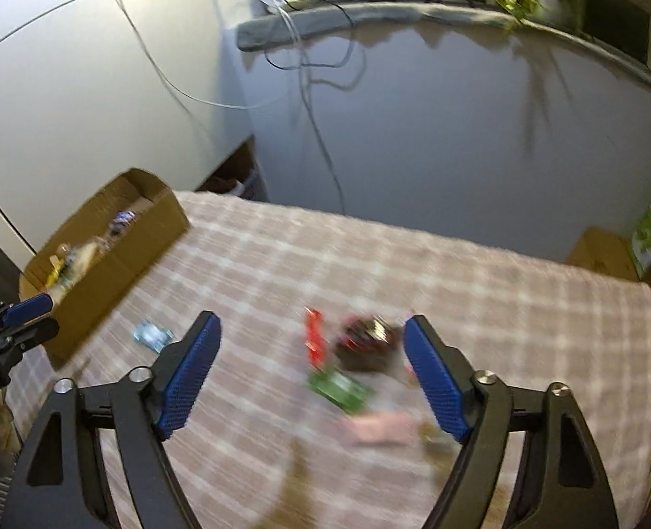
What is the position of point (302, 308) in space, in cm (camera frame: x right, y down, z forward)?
(-1.9, 3.8, 24.7)

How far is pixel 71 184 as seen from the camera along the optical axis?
0.329 meters

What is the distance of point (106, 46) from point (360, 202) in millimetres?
732

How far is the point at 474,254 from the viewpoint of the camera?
25.1 centimetres

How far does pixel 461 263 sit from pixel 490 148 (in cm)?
43.0

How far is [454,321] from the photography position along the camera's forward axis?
0.714ft

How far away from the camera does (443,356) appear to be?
86 mm

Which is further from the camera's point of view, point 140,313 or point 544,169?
point 544,169

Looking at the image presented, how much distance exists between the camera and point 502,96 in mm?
417

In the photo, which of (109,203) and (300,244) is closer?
(300,244)

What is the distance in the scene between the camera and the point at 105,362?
0.225 metres

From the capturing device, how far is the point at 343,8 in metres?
0.396

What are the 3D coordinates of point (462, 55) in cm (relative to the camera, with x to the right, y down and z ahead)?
(26.6, -38.3, 39.1)

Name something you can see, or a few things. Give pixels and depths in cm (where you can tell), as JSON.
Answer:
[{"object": "green packet", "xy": [340, 388], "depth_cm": 19.8}, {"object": "brown box", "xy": [598, 250]}, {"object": "teal packet", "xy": [152, 334], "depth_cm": 24.1}, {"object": "dark red packet", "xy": [366, 336], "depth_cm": 19.3}, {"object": "red strip", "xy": [315, 334], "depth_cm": 21.0}]

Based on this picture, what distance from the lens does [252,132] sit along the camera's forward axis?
2.437 ft

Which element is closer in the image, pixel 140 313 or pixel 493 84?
pixel 140 313

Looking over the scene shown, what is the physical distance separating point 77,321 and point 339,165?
2.200 ft

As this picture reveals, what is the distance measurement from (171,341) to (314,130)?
0.605m
